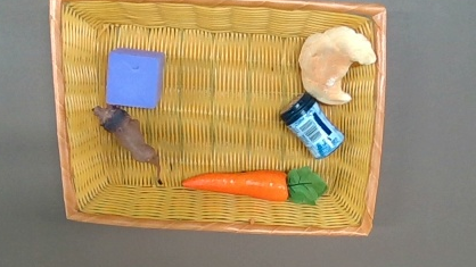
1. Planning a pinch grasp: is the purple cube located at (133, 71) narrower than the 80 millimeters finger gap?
yes
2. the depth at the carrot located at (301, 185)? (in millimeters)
580 millimeters
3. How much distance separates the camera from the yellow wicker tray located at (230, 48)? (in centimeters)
56.9 centimeters
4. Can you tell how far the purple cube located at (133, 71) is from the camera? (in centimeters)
52.1 centimeters
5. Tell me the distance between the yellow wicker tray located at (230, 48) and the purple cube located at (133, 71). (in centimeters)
12.9 centimeters
